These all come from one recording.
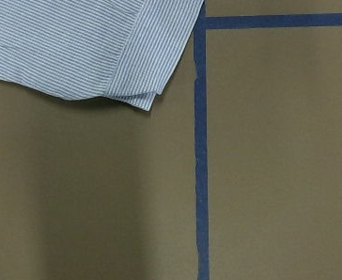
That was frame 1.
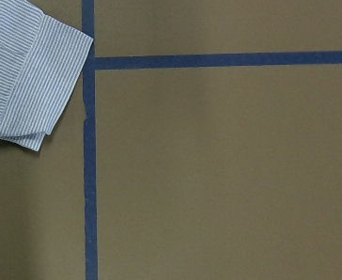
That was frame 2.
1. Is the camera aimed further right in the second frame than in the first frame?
Yes.
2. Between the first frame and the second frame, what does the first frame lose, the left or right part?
Right.
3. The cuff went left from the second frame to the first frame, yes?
No.
